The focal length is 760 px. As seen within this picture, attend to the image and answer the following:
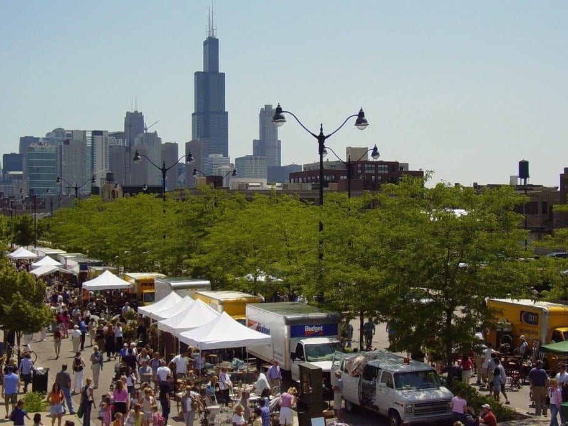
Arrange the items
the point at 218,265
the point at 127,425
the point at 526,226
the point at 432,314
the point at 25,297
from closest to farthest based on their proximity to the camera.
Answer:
1. the point at 127,425
2. the point at 432,314
3. the point at 25,297
4. the point at 218,265
5. the point at 526,226

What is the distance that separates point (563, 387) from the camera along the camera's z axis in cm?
2001

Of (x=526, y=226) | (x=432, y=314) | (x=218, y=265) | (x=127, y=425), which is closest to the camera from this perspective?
(x=127, y=425)

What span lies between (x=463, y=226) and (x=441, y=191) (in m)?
1.52

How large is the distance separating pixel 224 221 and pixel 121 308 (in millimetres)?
7602

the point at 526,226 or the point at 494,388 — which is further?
the point at 526,226

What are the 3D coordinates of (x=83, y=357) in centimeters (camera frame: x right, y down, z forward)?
(-803, 579, 3033)

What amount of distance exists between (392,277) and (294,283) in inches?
296

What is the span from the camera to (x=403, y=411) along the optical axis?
59.4 ft

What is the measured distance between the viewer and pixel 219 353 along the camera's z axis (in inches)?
1090

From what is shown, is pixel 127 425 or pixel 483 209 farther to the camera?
pixel 483 209

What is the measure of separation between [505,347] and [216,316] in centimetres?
1087

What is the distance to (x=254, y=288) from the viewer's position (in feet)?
107

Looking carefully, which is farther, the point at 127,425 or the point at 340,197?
the point at 340,197

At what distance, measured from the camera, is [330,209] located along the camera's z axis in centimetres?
3009

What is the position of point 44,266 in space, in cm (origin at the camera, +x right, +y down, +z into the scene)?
(-1639, 366, 5175)

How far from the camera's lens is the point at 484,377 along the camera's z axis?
2451 centimetres

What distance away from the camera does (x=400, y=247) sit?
876 inches

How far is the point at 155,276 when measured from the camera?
42630 millimetres

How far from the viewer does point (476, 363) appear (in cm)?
2613

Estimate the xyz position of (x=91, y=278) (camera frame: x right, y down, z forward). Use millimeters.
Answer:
(-12968, 4393, 50859)

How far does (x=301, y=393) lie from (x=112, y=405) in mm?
4782

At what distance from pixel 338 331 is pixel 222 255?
451 inches
